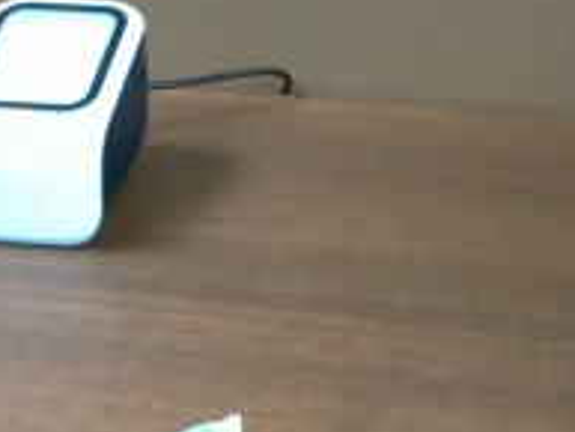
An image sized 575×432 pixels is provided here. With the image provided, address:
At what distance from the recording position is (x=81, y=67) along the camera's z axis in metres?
0.483

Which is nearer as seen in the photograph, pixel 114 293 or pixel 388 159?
pixel 114 293

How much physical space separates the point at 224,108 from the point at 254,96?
0.024 metres

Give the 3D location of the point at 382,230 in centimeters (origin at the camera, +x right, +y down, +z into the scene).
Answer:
(4.9, 0.7, 48.7)

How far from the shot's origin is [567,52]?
59.3cm

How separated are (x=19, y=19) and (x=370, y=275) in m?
0.230

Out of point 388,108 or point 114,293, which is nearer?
point 114,293

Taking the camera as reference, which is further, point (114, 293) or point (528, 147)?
point (528, 147)

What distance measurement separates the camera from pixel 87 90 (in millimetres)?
472

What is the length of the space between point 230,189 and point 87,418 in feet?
0.595

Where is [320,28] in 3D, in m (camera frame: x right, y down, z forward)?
(0.022, -0.121, 0.615)

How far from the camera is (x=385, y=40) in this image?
611 millimetres

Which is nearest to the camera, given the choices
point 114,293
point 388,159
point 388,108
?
point 114,293

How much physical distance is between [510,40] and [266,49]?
15.8cm

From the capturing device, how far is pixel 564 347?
1.327 feet

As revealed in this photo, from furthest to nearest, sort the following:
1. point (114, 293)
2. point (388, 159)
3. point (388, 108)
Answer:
point (388, 108) > point (388, 159) > point (114, 293)

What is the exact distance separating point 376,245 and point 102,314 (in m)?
0.133

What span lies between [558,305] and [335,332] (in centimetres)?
10.2

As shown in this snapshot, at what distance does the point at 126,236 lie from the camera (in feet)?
1.594

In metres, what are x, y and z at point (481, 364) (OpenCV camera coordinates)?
(0.080, 0.060, 0.396)

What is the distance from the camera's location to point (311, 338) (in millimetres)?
415

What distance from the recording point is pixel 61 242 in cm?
47.7

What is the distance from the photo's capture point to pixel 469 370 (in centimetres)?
39.3
